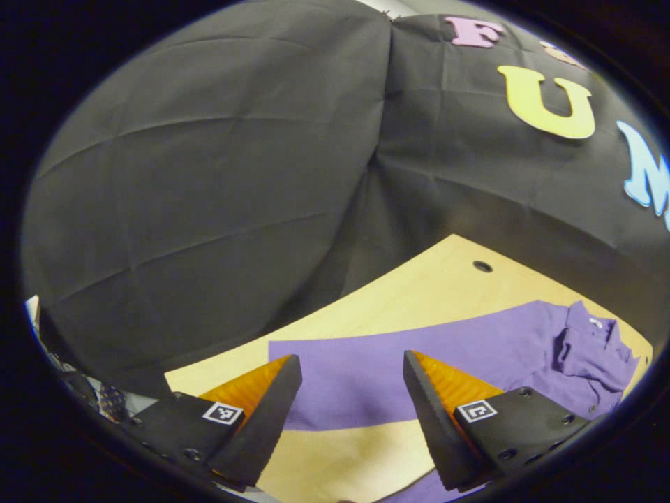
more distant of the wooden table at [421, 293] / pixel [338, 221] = pixel [338, 221]
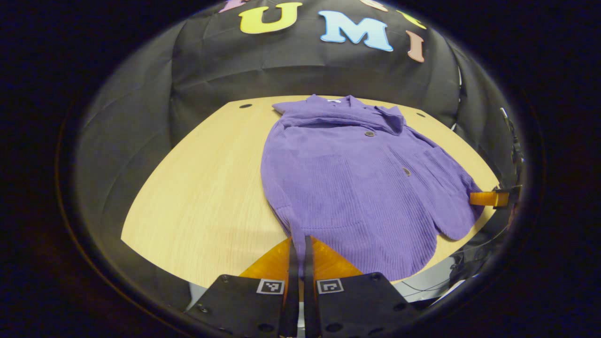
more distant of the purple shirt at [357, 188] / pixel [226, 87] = pixel [226, 87]
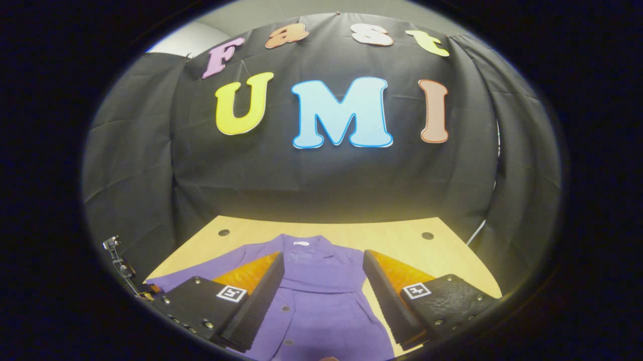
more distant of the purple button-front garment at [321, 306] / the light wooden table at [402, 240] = light wooden table
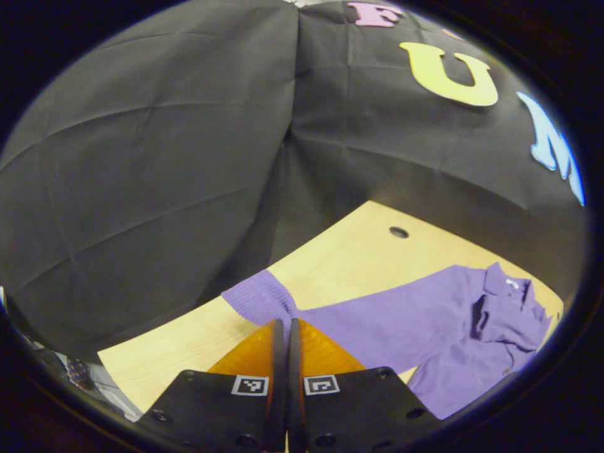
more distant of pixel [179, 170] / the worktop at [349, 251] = pixel [179, 170]
